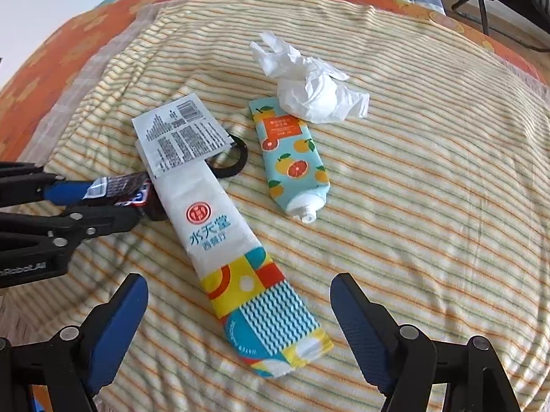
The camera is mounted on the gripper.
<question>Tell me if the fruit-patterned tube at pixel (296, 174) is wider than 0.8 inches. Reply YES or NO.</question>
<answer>YES</answer>
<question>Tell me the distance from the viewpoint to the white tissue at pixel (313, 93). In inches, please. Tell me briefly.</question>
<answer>Around 6 inches.</answer>
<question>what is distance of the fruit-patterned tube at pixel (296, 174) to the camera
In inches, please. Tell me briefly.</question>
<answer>About 7 inches.</answer>
